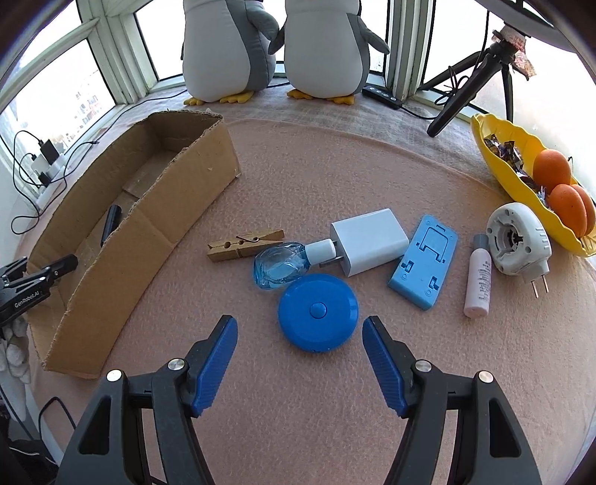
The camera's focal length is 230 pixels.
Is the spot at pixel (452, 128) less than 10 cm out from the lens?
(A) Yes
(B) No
B
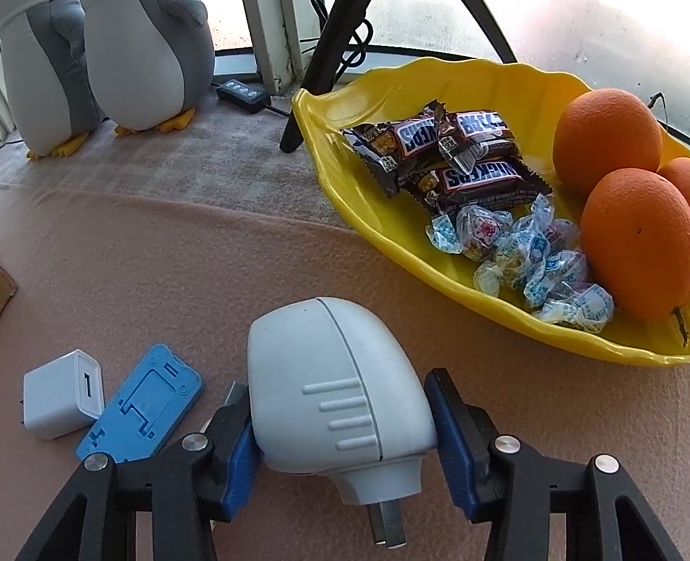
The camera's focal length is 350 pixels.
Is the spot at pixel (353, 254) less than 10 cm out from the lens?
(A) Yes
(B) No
B
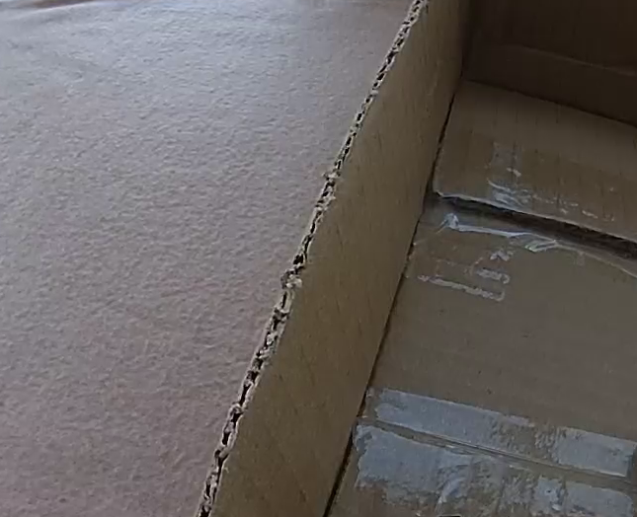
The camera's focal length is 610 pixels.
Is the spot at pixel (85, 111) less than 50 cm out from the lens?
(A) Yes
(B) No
A
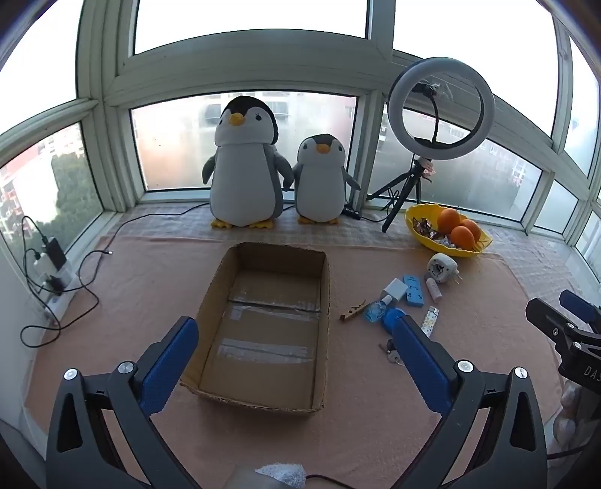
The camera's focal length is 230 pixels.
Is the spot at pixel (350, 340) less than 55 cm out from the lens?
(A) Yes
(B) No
A
